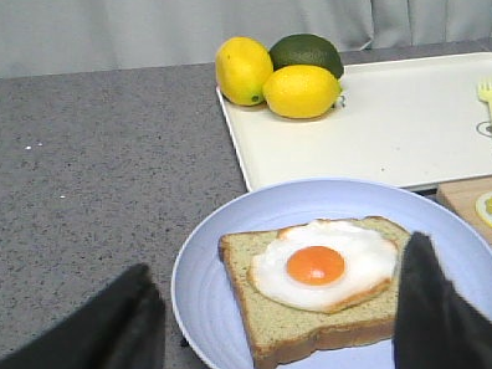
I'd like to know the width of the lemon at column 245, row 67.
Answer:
6.4 cm.
